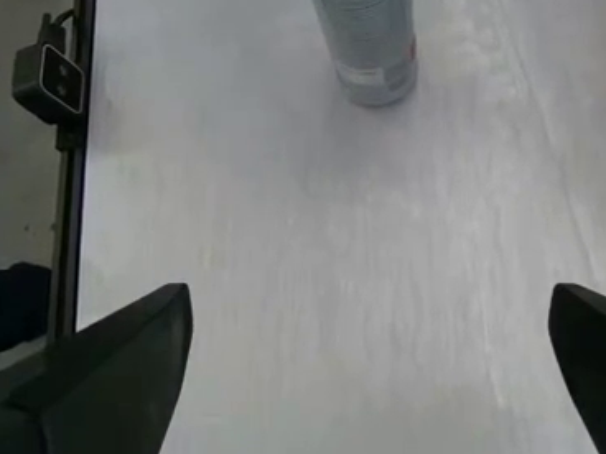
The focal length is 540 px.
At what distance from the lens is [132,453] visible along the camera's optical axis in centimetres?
8.1

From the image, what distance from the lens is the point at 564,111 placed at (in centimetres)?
34.7

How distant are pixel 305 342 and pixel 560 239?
0.170 metres

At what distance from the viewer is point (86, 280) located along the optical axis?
39.9 cm

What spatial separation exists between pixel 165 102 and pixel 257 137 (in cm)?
8.9

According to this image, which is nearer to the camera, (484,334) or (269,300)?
(484,334)

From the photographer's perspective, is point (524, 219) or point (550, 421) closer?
point (550, 421)

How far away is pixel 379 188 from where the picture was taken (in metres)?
0.363

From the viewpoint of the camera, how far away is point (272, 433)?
33.0 cm

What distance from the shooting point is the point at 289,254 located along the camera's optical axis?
365mm

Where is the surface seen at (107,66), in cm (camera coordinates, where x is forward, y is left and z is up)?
(46.3, 16.5, 13.7)

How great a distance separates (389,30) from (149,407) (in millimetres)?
271

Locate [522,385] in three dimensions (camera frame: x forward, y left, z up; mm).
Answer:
(302, -126, -91)

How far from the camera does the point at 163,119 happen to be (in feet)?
1.406

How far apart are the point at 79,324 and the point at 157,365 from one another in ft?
1.092

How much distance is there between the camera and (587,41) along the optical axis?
35.9 cm

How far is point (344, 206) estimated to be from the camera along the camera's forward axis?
36.6 centimetres

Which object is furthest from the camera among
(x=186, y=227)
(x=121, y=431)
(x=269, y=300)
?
(x=186, y=227)

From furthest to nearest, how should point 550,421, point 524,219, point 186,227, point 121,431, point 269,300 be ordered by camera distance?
point 186,227 > point 269,300 > point 524,219 > point 550,421 > point 121,431

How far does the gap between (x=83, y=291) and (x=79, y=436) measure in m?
0.356

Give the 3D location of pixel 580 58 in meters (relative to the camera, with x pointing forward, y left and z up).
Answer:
(0.356, -0.189, 0.115)

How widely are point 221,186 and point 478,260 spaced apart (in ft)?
0.613

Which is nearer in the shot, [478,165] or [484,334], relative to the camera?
[484,334]
